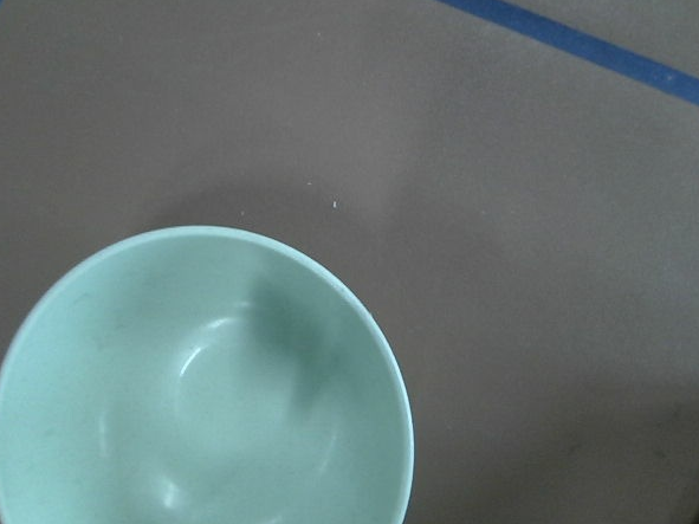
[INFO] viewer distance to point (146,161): 231 millimetres
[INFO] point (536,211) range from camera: 217 millimetres
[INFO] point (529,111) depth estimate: 220 millimetres
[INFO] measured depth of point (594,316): 214 millimetres
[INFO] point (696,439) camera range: 208 millimetres
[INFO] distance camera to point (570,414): 212 millimetres
